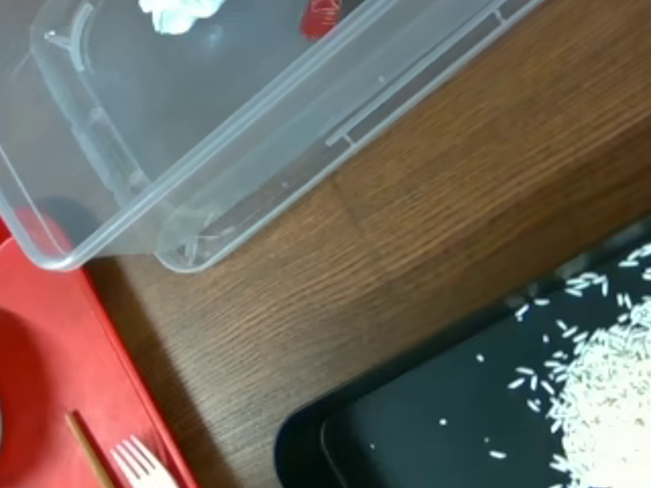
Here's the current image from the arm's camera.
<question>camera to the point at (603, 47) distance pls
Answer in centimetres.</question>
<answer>29.8 cm.</answer>
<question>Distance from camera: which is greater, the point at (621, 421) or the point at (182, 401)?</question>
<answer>The point at (182, 401).</answer>
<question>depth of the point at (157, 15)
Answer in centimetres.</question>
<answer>33.5 cm.</answer>
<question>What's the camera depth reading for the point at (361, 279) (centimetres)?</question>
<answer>32.7 cm.</answer>
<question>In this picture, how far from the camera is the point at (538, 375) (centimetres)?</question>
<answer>29.8 cm.</answer>
